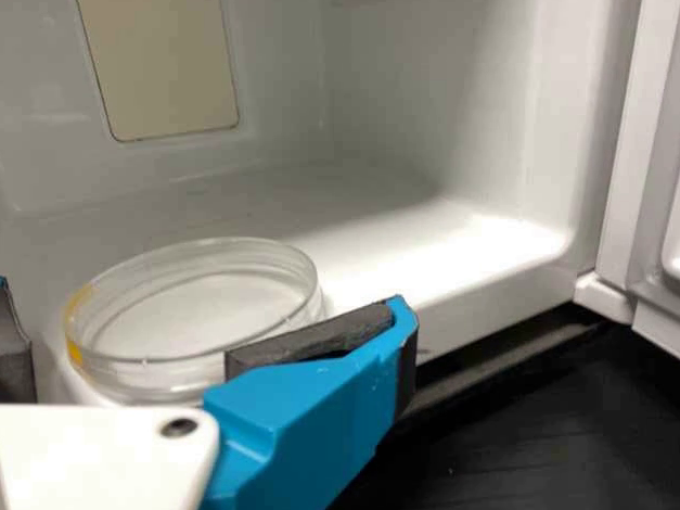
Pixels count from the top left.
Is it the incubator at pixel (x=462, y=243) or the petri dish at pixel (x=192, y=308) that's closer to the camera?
The petri dish is nearer the lens.

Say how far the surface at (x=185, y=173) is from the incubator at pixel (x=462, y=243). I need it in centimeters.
My estimate is 26.5 cm.

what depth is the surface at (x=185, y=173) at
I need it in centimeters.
That's 42.3 cm.

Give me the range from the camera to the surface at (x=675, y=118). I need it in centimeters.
Roughly 18.6 cm from the viewpoint.

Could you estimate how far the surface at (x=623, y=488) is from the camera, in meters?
0.197 m from the camera.

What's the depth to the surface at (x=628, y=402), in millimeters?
It's 240 mm away.

